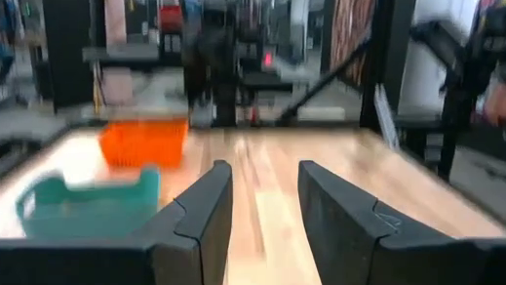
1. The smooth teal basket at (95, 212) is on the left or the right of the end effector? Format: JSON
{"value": "left"}
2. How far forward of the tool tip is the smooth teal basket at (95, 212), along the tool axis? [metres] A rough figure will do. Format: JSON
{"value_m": 0.18}
